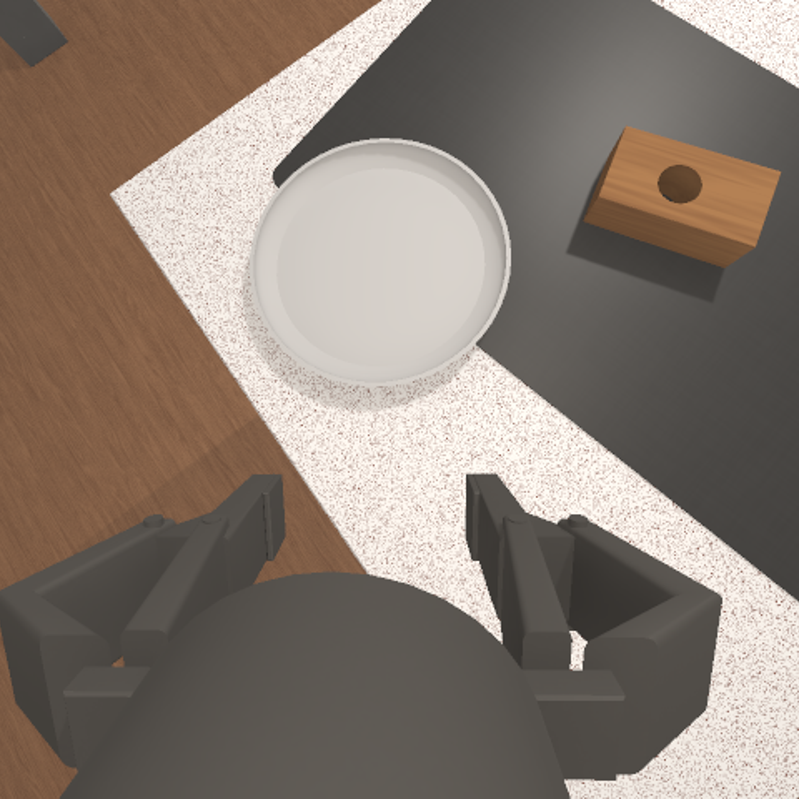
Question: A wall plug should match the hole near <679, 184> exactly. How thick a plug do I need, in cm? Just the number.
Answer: 3.4

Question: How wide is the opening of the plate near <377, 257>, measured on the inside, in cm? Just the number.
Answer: 22.1

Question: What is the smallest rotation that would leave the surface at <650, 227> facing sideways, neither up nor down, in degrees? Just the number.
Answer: 0

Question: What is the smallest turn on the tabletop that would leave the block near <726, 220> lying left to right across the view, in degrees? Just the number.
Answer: 23

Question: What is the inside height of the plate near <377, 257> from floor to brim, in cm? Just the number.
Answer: 1.3

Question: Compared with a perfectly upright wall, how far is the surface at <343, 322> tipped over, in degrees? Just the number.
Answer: 90

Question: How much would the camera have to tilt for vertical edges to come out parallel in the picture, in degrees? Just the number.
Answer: 81

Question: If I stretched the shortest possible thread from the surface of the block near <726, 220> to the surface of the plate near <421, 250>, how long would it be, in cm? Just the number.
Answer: 7.1

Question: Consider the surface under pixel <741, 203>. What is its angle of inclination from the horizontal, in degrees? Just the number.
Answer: 0

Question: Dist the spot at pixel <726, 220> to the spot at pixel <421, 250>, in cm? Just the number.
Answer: 24.1

